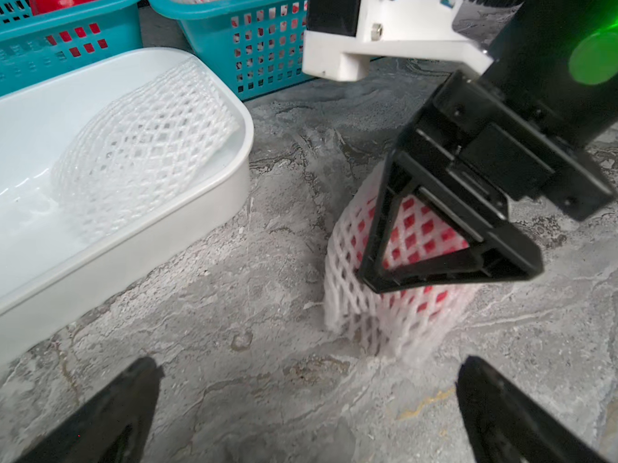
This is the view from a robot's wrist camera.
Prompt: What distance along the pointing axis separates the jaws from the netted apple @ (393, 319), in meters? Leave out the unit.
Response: 0.059

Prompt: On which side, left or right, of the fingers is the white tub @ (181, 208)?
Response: left

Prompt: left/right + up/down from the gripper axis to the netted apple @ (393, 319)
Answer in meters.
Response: 0.044 to the right / 0.039 down

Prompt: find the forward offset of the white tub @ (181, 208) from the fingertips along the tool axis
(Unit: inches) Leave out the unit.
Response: 4.1

